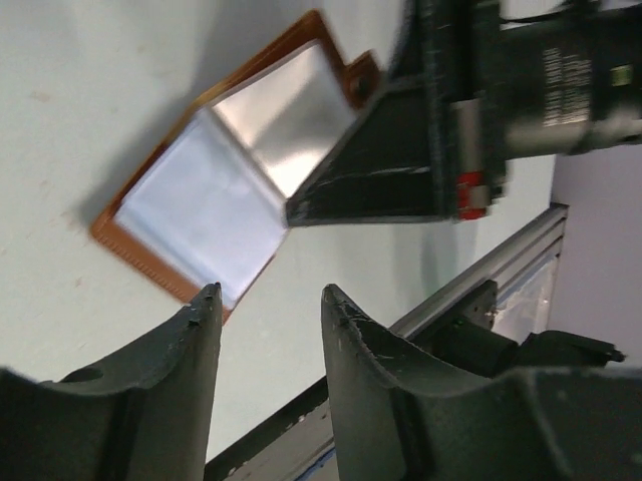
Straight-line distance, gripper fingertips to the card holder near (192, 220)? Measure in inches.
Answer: Looks like 3.9 inches.
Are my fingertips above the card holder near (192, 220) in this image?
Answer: No.
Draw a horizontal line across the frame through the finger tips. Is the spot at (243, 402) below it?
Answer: Yes.
